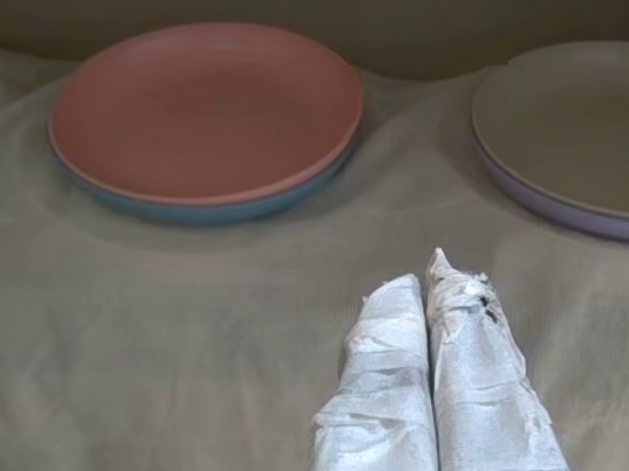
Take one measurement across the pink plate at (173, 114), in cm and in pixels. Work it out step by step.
Actual size ~ 19.3 cm
Opposite edges: (52, 114), (360, 114)
Size in pixels = 360 - 52 = 308 px
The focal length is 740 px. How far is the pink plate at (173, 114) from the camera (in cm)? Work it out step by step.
Depth = focal length * actual size / size in pixels = 740 * 19.3 / 308 = 46.4 cm
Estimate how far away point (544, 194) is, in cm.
41.2
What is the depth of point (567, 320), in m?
0.413
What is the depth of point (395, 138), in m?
0.479
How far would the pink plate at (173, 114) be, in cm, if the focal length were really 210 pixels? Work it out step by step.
Depth = focal length * actual size / size in pixels = 210 * 19.3 / 308 = 13.2 cm
